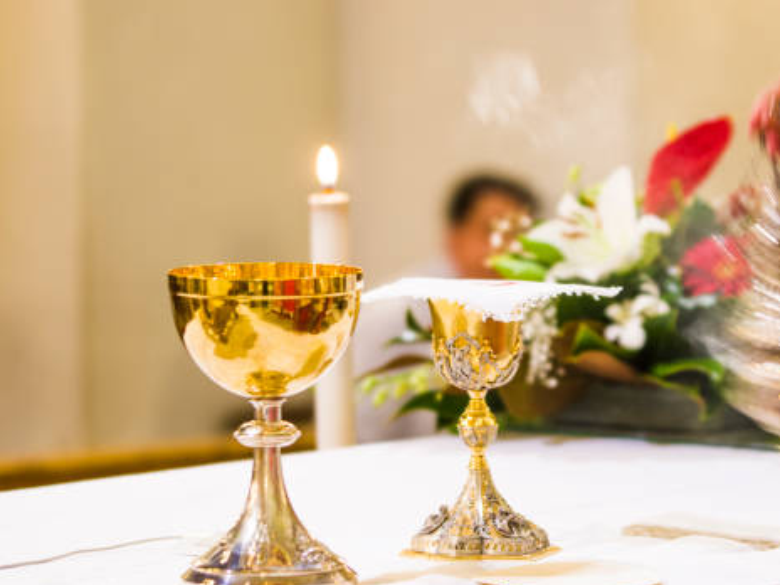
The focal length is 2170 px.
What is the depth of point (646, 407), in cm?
208.3
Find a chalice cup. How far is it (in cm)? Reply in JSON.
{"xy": [266, 370], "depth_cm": 142.4}
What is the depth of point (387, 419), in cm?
220.8
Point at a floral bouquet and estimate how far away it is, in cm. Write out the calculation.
Location: (607, 330)
Edge pixels: (439, 424), (732, 205)
Size in the image = sqrt((732 - 439)^2 + (424 - 205)^2) = 366 px
True size: about 35.1 cm
Depth = focal length * true size / size in the image = 2170 * 35.1 / 366 = 208.1 cm
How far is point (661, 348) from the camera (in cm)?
207.7
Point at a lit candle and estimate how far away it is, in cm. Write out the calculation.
Location: (330, 252)
Edge pixels: (326, 145), (337, 444)
Size in the image = sqrt((337 - 326)^2 + (444 - 145)^2) = 299 px
True size: about 25.9 cm
Depth = focal length * true size / size in the image = 2170 * 25.9 / 299 = 188.0 cm
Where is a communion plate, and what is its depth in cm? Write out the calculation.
Location: (570, 579)
Edge pixels: (478, 579), (659, 577)
Size in the image = sqrt((659 - 478)^2 + (579 - 577)^2) = 181 px
True size: about 12.0 cm
Depth = focal length * true size / size in the image = 2170 * 12.0 / 181 = 143.9 cm
